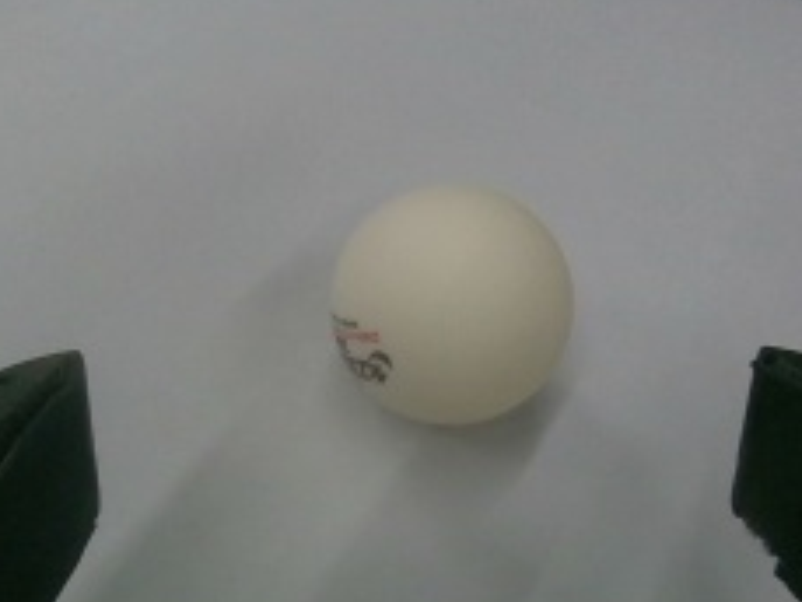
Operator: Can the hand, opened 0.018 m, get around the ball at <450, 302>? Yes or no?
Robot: no
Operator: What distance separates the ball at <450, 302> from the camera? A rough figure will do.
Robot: 11 cm
